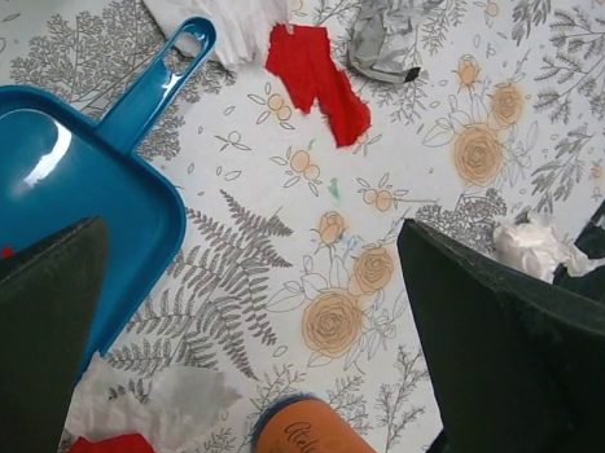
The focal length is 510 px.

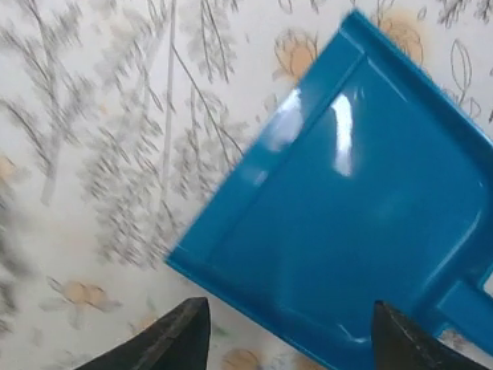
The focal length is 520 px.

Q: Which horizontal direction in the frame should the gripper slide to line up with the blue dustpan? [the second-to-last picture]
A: left
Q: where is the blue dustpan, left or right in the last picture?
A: right
